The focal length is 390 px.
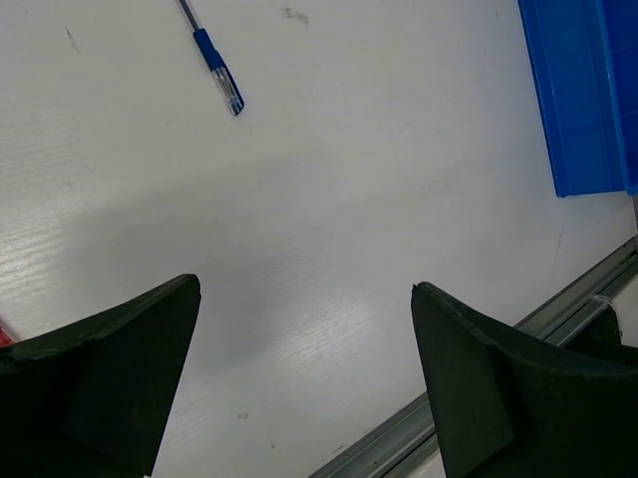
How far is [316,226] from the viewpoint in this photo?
1.131 ft

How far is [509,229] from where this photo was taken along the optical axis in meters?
0.481

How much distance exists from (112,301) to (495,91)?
466mm

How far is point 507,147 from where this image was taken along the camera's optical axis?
0.480 metres

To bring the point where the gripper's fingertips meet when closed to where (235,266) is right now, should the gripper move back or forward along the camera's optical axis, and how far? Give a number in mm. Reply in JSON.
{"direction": "forward", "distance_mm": 159}

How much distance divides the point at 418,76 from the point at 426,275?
208mm

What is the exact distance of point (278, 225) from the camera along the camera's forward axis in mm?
327

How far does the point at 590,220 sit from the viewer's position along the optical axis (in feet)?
1.902

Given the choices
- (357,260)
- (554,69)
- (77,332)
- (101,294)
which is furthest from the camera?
(554,69)

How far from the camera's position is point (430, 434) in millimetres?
416

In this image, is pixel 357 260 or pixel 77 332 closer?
pixel 77 332

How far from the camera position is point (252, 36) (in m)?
0.315

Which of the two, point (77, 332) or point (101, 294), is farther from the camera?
point (101, 294)

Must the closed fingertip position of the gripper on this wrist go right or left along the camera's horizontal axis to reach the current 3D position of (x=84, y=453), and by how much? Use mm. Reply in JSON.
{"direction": "left", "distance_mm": 43}

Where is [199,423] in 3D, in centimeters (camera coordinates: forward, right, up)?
(29.4, -9.0, -13.7)

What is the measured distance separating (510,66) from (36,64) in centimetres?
49.3

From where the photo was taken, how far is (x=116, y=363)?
0.299 ft

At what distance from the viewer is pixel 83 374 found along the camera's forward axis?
0.078 metres

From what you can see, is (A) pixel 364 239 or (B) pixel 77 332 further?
(A) pixel 364 239

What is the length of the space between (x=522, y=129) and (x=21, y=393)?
55.7 centimetres

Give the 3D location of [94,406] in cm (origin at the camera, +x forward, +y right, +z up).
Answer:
(8.3, -4.8, -3.5)

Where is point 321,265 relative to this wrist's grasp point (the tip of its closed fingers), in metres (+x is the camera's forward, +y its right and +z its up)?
(0.198, 0.008, -0.004)

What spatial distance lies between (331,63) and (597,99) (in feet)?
1.089

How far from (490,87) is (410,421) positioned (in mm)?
392

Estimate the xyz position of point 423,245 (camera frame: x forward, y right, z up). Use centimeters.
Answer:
(40.8, 10.9, -0.3)

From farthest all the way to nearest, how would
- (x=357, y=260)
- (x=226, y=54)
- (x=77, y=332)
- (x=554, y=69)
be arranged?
(x=554, y=69) > (x=357, y=260) > (x=226, y=54) > (x=77, y=332)

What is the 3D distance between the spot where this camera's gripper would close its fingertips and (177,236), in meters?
0.170
